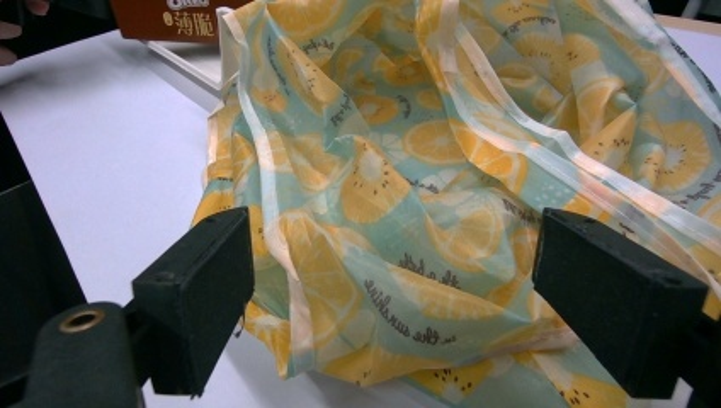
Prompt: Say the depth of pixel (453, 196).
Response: The estimated depth of pixel (453, 196) from the camera is 16.3 centimetres.

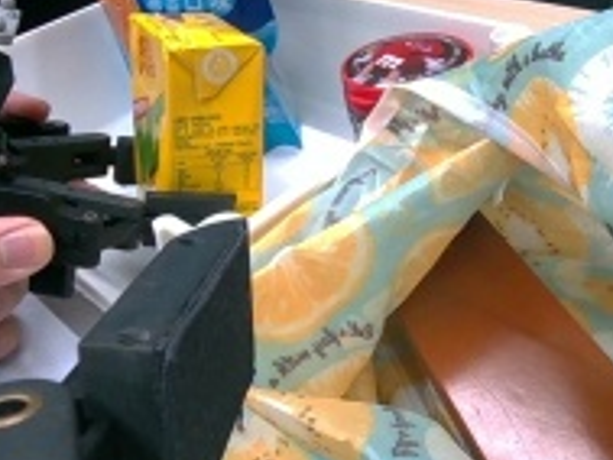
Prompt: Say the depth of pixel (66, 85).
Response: The estimated depth of pixel (66, 85) from the camera is 48.3 centimetres.

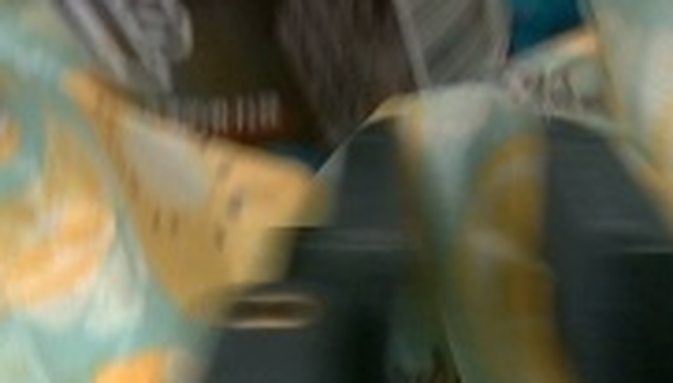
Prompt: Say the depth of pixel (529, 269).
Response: The estimated depth of pixel (529, 269) from the camera is 9.2 centimetres.

